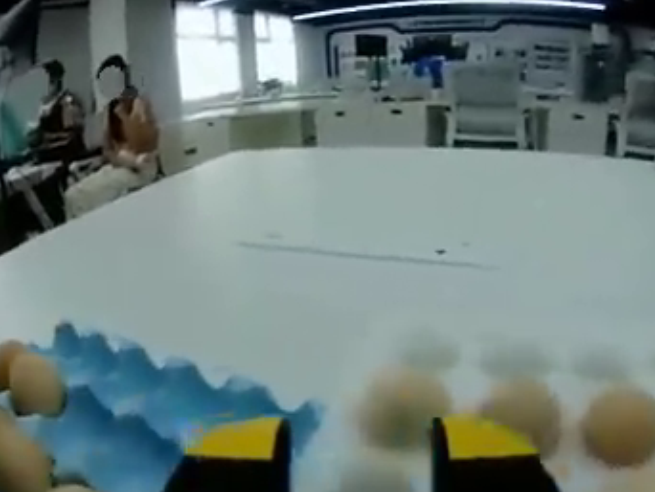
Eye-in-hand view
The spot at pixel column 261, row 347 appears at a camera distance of 29.9 centimetres.
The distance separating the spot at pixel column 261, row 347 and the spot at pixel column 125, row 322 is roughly 14.7 centimetres.
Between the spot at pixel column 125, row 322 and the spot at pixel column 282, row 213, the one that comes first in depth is the spot at pixel column 125, row 322.
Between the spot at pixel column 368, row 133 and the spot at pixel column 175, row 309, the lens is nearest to the spot at pixel column 175, row 309.
